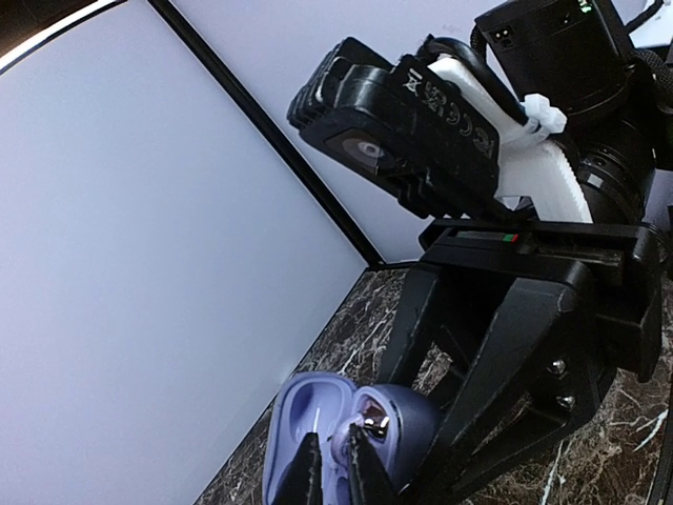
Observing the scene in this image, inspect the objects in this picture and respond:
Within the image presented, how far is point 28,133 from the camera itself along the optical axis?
1.727ft

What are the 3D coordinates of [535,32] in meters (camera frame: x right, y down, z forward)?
(0.081, -0.087, 0.106)

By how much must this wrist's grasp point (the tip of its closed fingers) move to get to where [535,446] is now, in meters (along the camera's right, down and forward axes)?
(0.066, 0.009, 0.001)

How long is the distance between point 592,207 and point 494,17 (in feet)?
0.280

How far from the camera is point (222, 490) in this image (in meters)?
0.596

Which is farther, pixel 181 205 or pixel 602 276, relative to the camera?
pixel 181 205

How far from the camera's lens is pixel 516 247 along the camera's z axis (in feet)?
0.347

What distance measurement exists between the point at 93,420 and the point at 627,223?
0.805m

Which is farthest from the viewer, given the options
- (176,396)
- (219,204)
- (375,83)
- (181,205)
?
(219,204)

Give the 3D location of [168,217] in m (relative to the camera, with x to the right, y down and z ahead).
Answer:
(-0.330, -0.076, 0.700)

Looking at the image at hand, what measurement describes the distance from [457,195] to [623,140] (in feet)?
0.376

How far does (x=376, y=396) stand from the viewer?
0.098 metres

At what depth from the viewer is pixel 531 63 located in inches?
4.61

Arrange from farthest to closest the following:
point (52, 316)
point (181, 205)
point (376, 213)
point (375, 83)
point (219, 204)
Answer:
point (376, 213), point (219, 204), point (181, 205), point (52, 316), point (375, 83)

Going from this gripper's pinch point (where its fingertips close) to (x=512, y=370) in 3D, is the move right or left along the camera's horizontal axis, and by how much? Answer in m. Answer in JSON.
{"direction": "right", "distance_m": 0.045}

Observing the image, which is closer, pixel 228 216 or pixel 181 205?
pixel 181 205

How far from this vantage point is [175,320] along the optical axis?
2.241 ft

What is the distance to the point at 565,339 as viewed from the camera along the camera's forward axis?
0.259 ft

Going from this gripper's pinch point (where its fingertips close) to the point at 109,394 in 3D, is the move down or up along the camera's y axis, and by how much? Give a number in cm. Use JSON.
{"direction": "down", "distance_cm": 22.1}

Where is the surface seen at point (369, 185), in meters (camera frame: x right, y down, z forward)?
(0.096, -0.156, 0.816)

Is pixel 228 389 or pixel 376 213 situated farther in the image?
pixel 376 213

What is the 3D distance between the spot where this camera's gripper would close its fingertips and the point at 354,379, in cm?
57.1

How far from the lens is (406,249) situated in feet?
2.941

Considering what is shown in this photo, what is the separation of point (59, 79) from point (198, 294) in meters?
0.572

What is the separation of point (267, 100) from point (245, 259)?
37.7cm

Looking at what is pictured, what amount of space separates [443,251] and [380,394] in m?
0.061

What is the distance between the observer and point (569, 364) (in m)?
0.084
